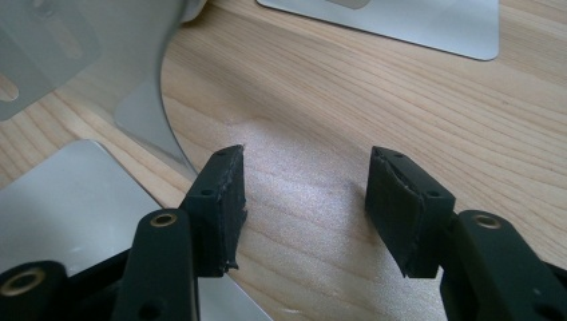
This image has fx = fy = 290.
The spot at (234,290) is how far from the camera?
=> 9.4 centimeters
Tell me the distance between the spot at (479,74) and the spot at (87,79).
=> 19.2 centimeters
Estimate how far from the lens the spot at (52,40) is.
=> 15.3 centimeters
